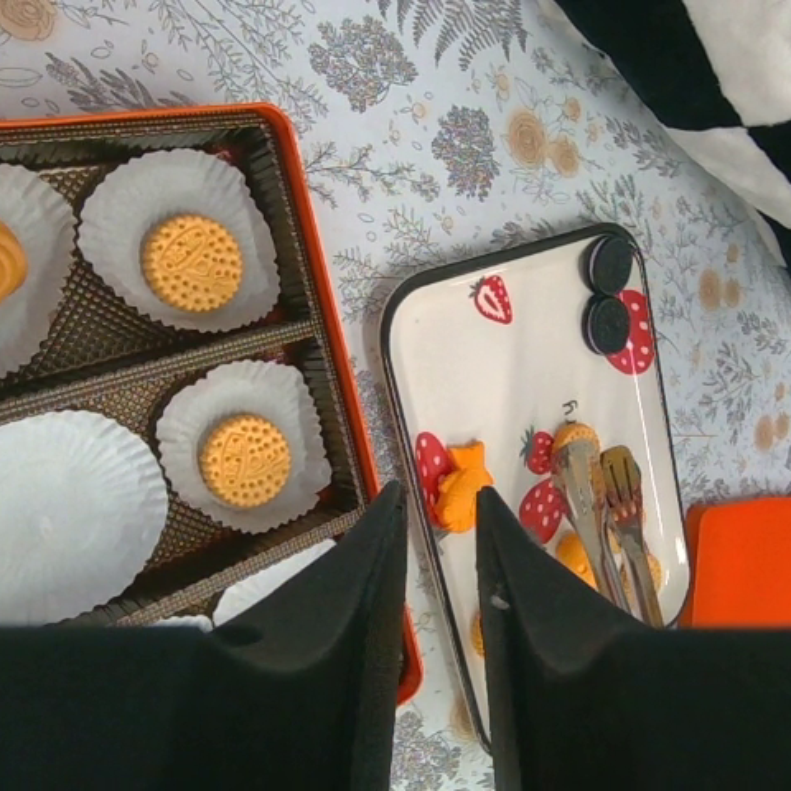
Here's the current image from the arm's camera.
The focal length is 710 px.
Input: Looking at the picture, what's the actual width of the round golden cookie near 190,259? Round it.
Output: 5cm
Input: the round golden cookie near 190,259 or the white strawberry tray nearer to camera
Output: the round golden cookie
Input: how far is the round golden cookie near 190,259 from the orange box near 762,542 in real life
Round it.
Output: 64cm
